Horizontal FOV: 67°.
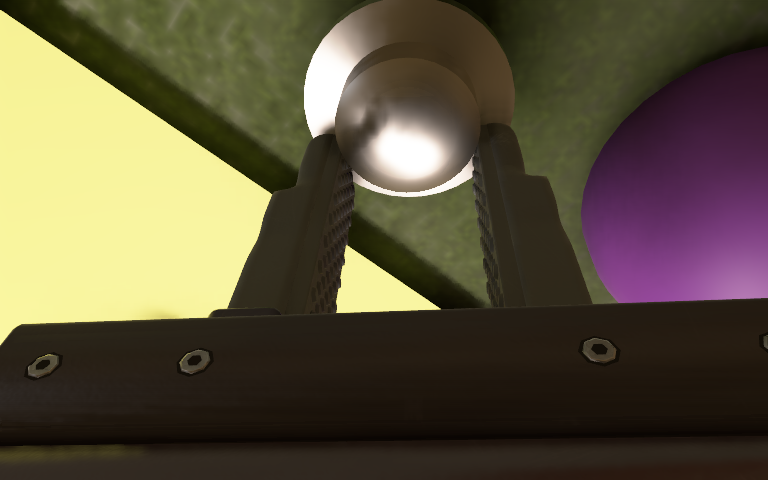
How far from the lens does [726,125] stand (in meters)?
0.151

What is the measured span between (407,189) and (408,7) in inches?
1.76

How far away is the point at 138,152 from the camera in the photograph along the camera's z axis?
184 millimetres

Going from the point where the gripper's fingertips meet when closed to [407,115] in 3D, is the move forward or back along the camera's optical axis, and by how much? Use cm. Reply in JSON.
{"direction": "back", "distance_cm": 2.4}

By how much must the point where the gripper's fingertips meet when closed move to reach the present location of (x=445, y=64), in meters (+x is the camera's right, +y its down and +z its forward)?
(0.007, -0.019, -0.026)

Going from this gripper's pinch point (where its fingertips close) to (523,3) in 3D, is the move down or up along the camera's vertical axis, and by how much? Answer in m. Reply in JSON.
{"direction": "up", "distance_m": 0.044}

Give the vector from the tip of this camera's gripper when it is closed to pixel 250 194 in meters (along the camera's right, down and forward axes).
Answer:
(-0.052, 0.007, 0.028)

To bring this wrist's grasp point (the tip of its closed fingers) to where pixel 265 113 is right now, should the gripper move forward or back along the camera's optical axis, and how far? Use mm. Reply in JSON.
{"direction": "forward", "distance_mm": 24}

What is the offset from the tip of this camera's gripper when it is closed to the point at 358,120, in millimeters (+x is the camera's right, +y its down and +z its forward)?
(-14, -7, -22)

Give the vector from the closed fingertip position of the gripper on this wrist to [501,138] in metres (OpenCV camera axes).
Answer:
(0.022, -0.003, -0.017)

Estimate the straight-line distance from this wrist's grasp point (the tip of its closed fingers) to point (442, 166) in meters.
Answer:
0.018

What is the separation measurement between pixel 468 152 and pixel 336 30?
4.5 centimetres

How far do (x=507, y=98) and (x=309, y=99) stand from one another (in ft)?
0.171

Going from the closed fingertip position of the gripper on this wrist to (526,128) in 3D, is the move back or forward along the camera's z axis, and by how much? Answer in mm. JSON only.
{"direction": "forward", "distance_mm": 22}

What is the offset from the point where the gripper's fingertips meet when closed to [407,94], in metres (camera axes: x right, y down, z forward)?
(-0.002, -0.012, -0.027)

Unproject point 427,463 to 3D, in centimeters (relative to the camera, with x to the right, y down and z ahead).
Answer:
(0.4, 2.3, 5.9)

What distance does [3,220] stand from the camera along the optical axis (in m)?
0.202

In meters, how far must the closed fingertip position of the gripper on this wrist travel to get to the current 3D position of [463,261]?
0.066

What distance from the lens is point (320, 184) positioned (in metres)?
0.136

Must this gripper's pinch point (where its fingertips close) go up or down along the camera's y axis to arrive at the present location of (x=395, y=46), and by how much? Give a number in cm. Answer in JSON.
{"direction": "up", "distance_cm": 2.5}
